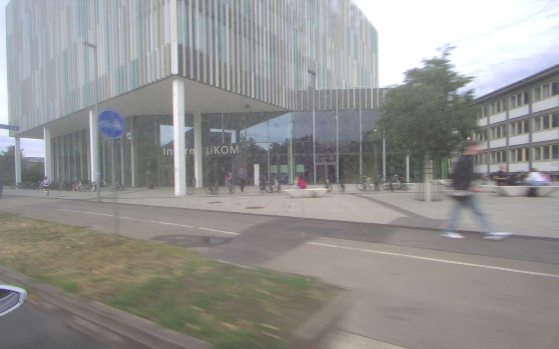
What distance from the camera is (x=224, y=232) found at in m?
7.31

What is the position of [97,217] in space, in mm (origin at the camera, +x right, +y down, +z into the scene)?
(-6876, 1353, 10806)

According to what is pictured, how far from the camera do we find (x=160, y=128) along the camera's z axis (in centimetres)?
3224

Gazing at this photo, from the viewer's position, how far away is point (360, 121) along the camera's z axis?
3094cm

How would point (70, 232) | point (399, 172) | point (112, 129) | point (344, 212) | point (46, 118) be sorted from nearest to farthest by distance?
point (112, 129), point (70, 232), point (344, 212), point (46, 118), point (399, 172)

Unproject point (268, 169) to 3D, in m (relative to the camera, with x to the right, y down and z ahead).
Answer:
(-1.26, -1.06, 31.49)

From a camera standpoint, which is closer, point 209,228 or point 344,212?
point 209,228

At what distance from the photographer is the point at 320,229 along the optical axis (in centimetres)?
718

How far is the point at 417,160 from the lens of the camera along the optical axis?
11831 mm

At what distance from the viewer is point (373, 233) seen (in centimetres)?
657

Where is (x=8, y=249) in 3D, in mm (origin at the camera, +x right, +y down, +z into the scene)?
(-5609, 1378, 5910)

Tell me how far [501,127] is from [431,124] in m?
35.7

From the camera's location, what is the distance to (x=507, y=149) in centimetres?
3622

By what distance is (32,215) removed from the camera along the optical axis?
1236 centimetres

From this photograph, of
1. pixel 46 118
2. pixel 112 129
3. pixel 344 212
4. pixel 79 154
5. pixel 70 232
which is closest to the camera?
pixel 112 129

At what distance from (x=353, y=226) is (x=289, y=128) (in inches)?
989

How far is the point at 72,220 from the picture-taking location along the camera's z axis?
1025 centimetres

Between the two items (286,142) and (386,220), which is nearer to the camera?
(386,220)

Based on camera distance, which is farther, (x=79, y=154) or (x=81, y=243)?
(x=79, y=154)

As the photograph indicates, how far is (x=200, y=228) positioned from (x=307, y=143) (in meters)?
24.7

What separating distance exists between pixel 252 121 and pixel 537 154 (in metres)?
33.2

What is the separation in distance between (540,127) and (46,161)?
6043cm

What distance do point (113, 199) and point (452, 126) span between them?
778 inches
